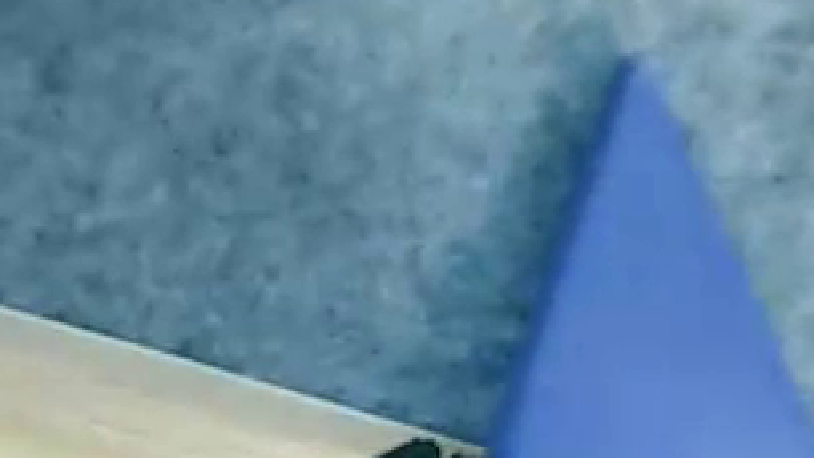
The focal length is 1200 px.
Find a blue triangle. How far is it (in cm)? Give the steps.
Pixel: (658, 414)
Edges: (520, 370), (742, 269)
Size in pixels = sqrt((742 - 520)^2 + (370 - 269)^2) = 244 px
Actual size: about 2.6 cm
Depth = focal length * actual size / size in pixels = 1200 * 2.6 / 244 = 12.8 cm
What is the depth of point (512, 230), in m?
0.129
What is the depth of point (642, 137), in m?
0.122
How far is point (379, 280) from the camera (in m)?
0.132
